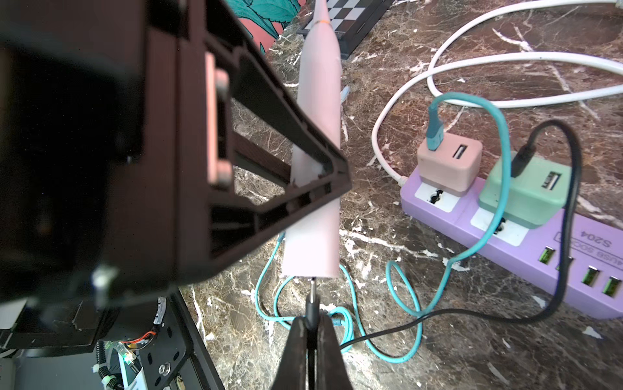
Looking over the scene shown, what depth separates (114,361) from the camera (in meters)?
0.324

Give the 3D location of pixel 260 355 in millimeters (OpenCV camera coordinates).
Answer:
(-53, 160, 241)

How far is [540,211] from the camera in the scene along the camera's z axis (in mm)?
141

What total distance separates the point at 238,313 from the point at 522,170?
0.302 m

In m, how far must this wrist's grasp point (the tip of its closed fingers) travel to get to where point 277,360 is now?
0.176

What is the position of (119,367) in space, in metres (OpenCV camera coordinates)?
(-0.275, 0.225, 0.316)

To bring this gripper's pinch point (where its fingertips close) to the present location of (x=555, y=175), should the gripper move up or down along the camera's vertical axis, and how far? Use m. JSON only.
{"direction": "up", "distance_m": 0.065}

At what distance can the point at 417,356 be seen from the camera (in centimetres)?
18.4

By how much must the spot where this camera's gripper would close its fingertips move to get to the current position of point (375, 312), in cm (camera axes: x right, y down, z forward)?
(6.4, 5.0, 11.5)

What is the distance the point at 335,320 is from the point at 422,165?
0.505 feet

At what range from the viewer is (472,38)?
29.2cm

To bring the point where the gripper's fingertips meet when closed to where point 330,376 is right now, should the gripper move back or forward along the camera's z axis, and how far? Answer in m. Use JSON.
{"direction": "back", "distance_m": 0.033}

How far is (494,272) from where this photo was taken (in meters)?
0.185

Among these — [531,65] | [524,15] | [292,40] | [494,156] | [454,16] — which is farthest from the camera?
[292,40]

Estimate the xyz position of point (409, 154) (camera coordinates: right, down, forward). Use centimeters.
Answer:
(12.2, -5.2, 26.3)

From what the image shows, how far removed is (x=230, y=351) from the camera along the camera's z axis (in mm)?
259

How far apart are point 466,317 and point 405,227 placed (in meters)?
0.086

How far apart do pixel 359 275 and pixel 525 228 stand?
14.0cm

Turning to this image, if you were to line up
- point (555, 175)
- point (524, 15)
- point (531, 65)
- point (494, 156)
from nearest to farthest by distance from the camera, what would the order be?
point (555, 175) → point (494, 156) → point (531, 65) → point (524, 15)

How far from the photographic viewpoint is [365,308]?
216 mm

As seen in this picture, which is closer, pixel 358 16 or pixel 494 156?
pixel 494 156

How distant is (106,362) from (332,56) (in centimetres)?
48.9

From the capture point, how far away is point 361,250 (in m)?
0.241

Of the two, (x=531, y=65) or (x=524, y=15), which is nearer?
(x=531, y=65)

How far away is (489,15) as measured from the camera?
290mm

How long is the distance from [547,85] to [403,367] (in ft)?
0.990

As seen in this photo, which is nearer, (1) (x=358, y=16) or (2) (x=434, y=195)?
(2) (x=434, y=195)
